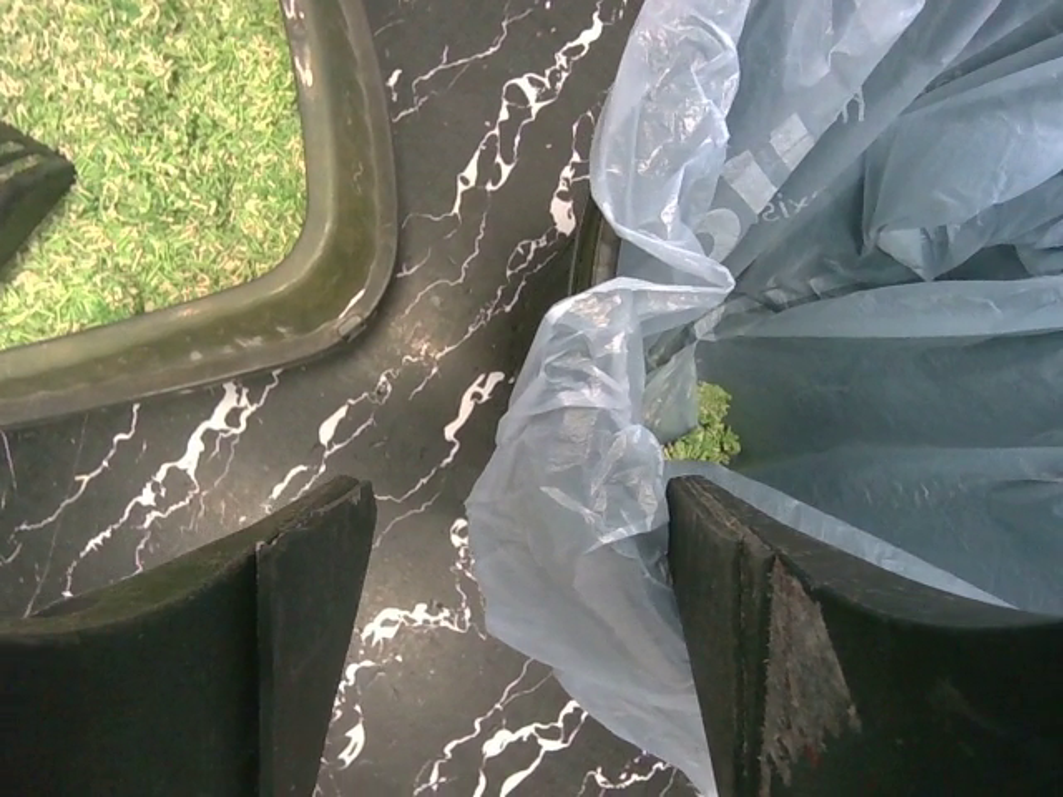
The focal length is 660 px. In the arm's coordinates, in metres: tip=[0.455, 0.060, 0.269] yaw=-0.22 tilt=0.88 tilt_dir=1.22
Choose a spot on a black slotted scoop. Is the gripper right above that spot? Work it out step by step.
Black slotted scoop: at (39, 175)
Spot straight below the gripper: (497, 478)
Gap right in the picture ≈ -0.203 m
Gap up in the picture ≈ 0.131 m
Picture right, in the arm's axes = (cos(yaw), sin(yaw)) = (cos(-0.22), sin(-0.22)) = (0.976, -0.218)
Picture up, in the arm's axes = (-sin(yaw), cos(yaw)) = (0.218, 0.976)
Move = gap right × picture right + gap up × picture up = -0.203 × (0.976, -0.218) + 0.131 × (0.218, 0.976) = (-0.170, 0.172) m
Goal = tip + move = (0.455, 0.060) + (-0.170, 0.172) = (0.285, 0.232) m
Distance to move = √((-0.170)² + 0.172²) = 0.242 m
Lined up (within 0.02 m)? 0.242 ≥ 0.02, so no
